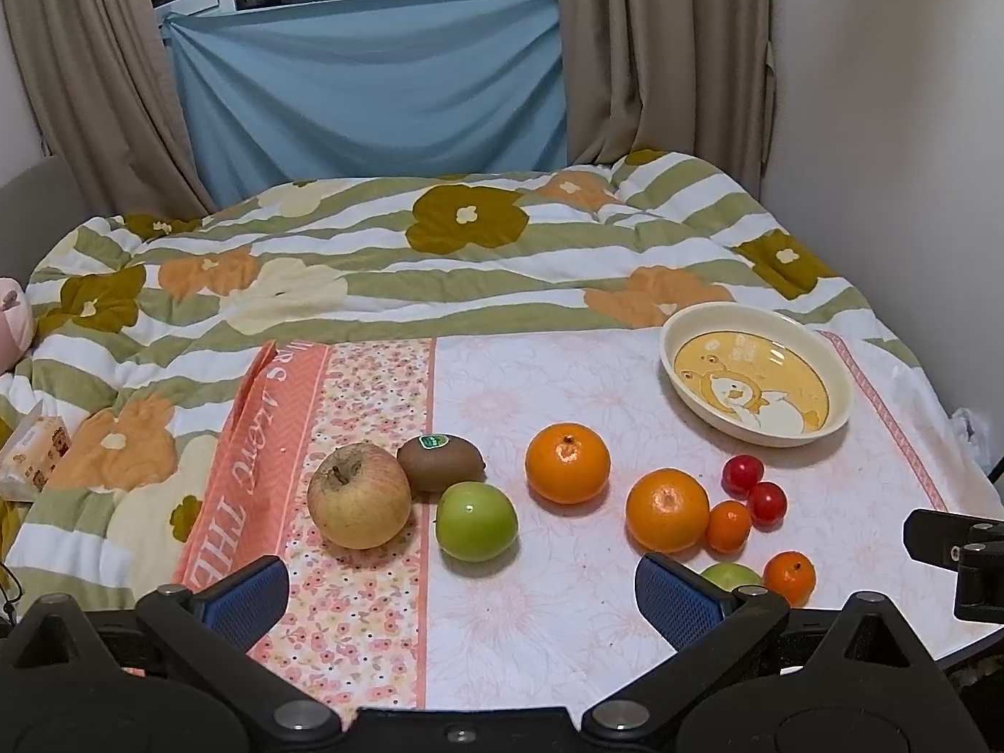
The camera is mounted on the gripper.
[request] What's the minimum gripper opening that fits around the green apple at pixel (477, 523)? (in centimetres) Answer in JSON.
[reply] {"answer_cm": 5.4}
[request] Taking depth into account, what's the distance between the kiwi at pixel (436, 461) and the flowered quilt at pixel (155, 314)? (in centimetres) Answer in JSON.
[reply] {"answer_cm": 87.3}
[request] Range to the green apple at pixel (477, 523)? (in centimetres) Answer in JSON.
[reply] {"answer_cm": 34.1}
